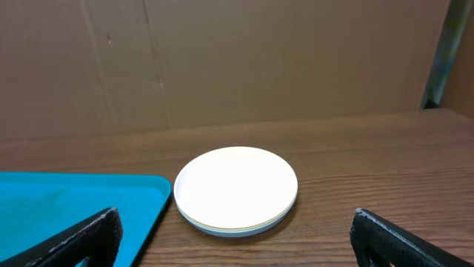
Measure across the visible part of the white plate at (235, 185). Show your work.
Real size ≈ 18.2 cm
Opposite edges: (174, 189), (297, 189)
Size in the image = 297 − 174 = 123 px
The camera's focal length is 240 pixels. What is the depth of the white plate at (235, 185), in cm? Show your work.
Depth = focal length × real size / size in the image = 240 × 18.2 / 123 = 35.5 cm
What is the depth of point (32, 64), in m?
0.580
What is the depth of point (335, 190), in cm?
37.1
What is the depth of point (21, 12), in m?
0.535
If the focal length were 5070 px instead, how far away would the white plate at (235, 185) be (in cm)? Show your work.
Depth = focal length × real size / size in the image = 5070 × 18.2 / 123 = 750.2 cm
